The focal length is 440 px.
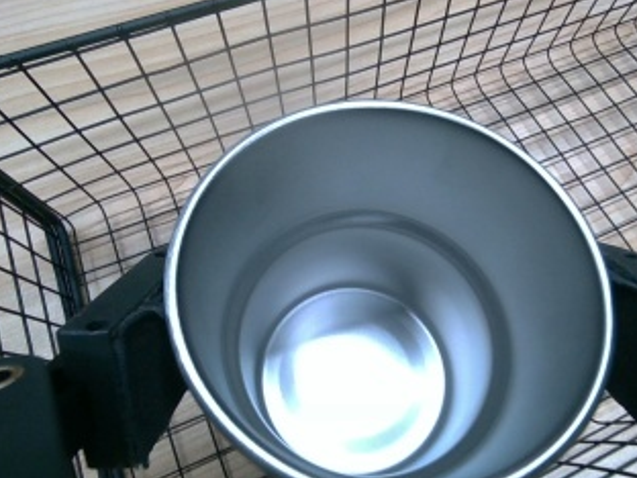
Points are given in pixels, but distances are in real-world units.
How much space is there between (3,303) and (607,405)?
22.1 cm

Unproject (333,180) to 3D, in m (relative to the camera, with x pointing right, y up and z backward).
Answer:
(0.003, 0.012, -0.094)

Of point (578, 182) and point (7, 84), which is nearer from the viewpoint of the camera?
point (578, 182)

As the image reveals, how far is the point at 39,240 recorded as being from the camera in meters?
0.178

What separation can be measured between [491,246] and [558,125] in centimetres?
13.0

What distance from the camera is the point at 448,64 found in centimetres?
18.6

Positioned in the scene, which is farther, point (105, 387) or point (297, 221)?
point (297, 221)

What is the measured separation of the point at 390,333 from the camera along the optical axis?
0.119 m

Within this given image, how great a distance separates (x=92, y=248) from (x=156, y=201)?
0.029 meters

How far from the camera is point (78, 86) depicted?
0.207 metres

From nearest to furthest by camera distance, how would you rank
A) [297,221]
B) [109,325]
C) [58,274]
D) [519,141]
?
[109,325], [297,221], [58,274], [519,141]

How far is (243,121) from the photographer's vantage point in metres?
0.195

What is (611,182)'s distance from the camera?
17.8cm

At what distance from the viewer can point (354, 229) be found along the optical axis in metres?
0.105

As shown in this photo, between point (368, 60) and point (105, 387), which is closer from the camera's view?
point (105, 387)

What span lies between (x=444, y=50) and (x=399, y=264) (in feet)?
0.465

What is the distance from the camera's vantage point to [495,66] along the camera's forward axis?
0.659 ft

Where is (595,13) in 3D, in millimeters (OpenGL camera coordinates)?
(140, 114, -214)

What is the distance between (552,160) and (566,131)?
0.017 meters

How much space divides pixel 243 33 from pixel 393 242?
15.6 centimetres

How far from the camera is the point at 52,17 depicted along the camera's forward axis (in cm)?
22.2

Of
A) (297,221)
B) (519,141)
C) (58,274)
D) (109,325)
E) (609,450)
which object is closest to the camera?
(109,325)

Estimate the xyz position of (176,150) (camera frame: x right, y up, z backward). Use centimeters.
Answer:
(-5.9, 3.7, -19.0)
